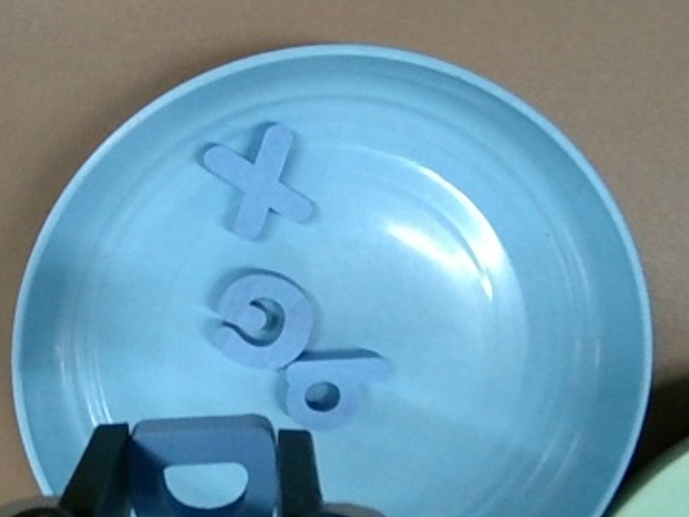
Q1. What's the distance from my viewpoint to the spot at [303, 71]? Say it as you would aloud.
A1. eight inches

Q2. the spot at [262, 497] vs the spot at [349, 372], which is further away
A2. the spot at [349, 372]

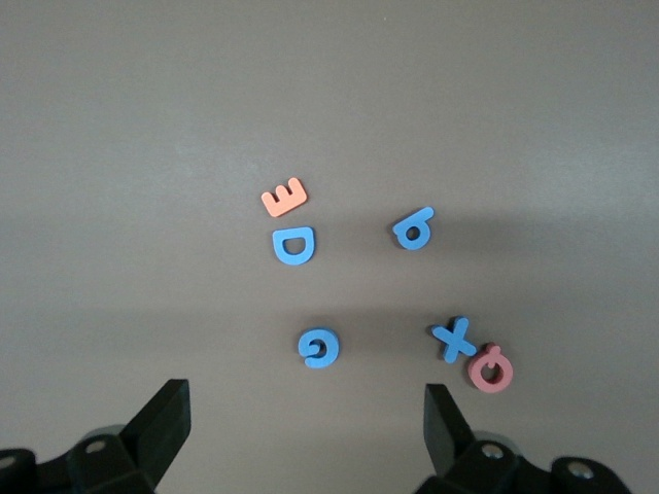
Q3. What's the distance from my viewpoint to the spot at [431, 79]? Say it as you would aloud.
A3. twelve inches

